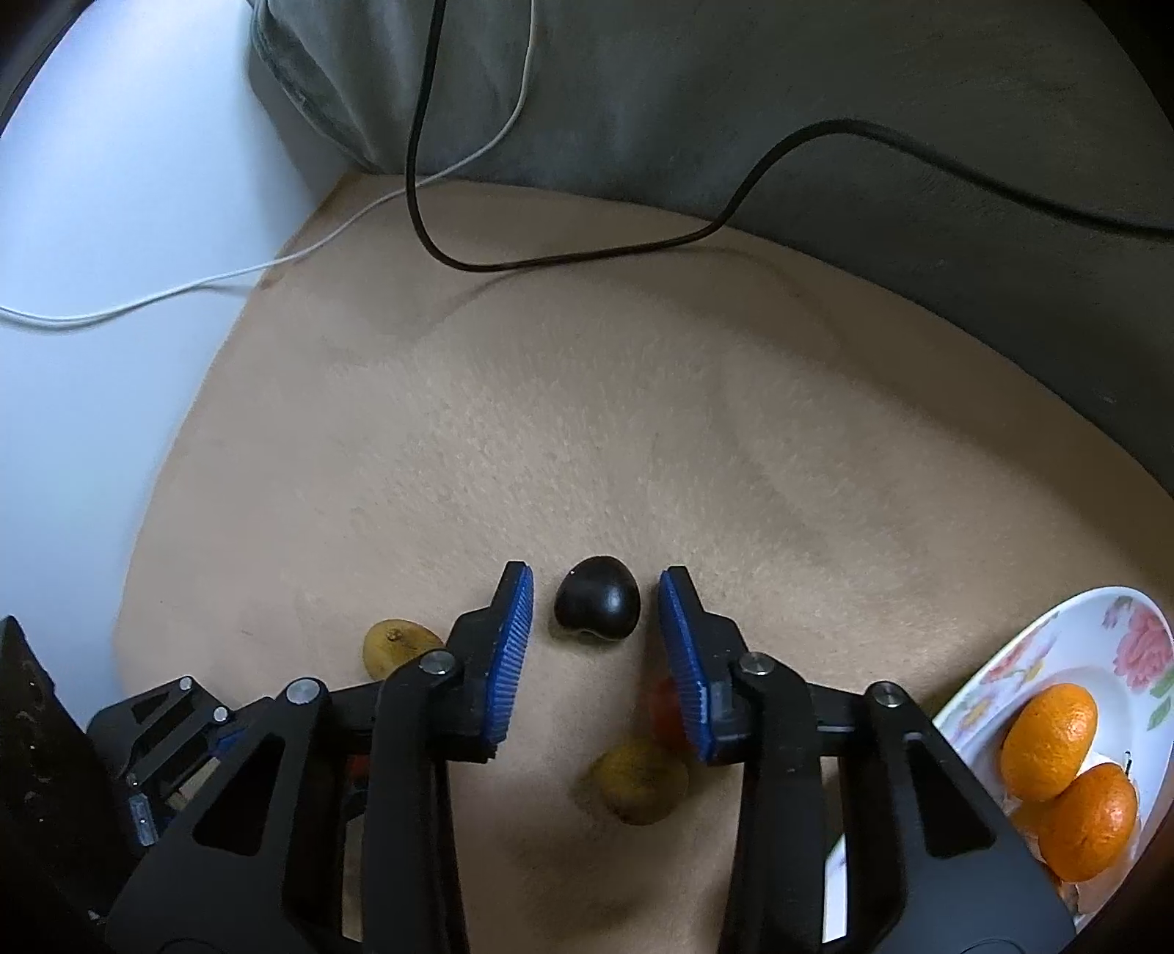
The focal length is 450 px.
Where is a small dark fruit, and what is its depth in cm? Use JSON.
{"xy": [596, 610], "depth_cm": 11.2}
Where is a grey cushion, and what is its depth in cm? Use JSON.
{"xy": [734, 111], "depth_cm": 11.1}
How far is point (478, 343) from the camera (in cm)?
17.1
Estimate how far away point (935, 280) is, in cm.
11.8
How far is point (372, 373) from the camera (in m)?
0.181
